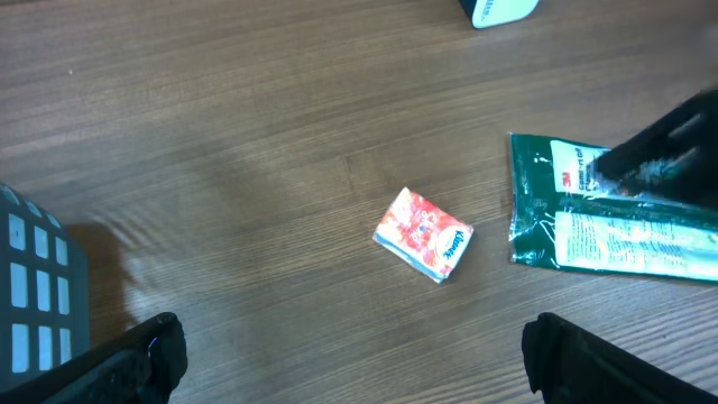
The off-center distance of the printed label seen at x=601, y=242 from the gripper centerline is 23cm right.
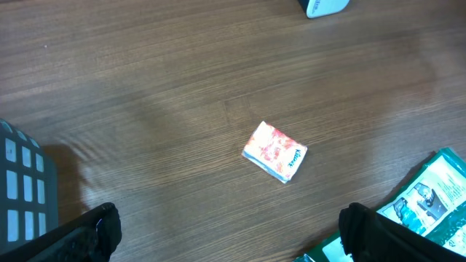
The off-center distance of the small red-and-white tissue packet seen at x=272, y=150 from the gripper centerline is 5cm right.
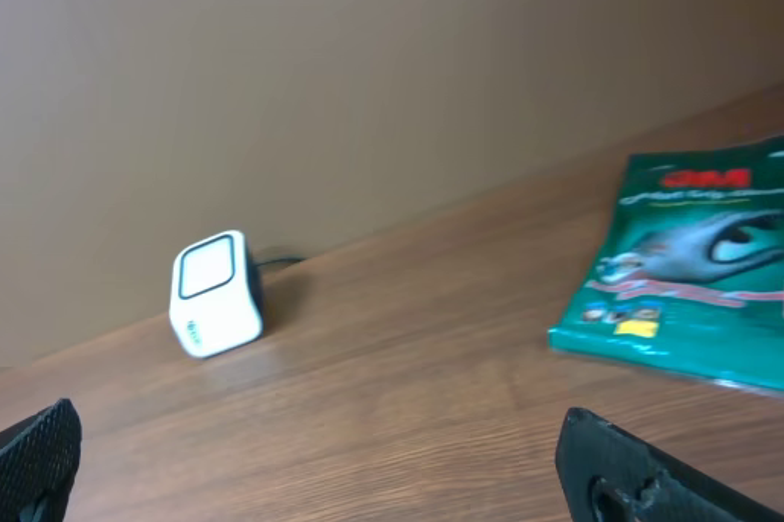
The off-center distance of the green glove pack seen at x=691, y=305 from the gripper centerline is 24cm right.
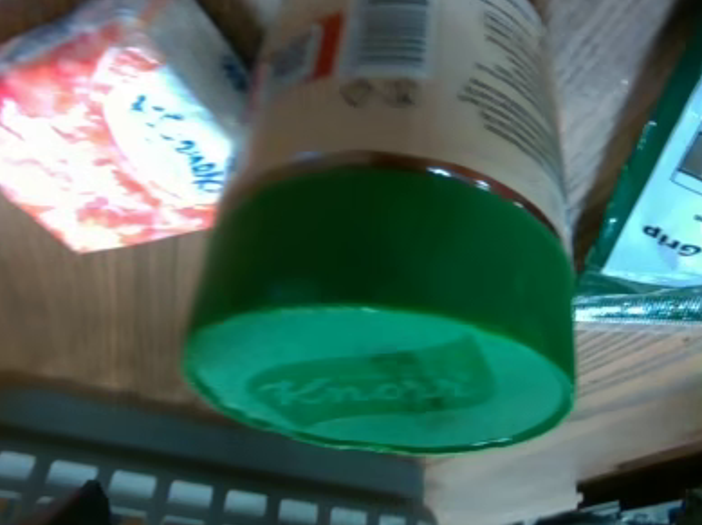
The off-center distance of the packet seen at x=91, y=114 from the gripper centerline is 7cm left.
